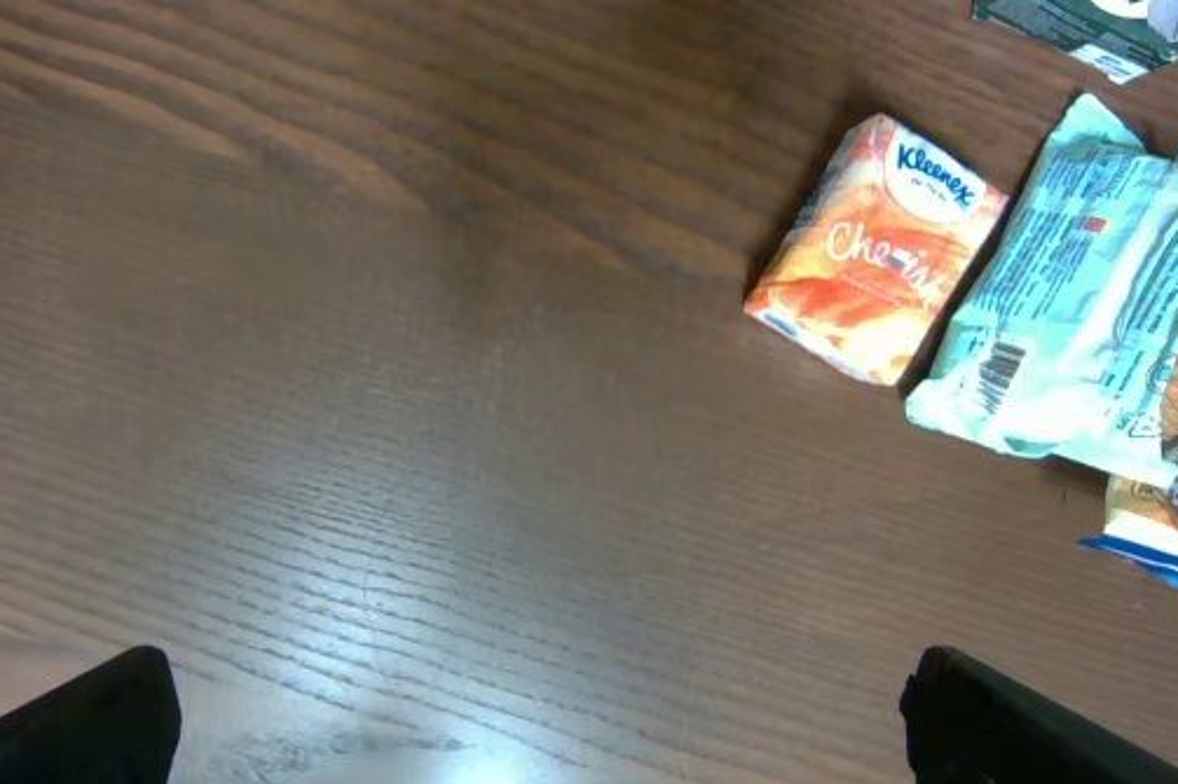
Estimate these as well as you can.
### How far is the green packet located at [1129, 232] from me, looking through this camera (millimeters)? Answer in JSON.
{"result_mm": 239}

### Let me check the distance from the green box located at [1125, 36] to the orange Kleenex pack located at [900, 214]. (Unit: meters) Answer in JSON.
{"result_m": 0.102}

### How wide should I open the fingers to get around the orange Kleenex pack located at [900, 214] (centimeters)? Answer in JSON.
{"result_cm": 5.4}

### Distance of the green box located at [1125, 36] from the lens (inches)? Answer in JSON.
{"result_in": 9.8}

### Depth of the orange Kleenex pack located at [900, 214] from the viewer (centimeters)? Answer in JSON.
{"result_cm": 23.9}

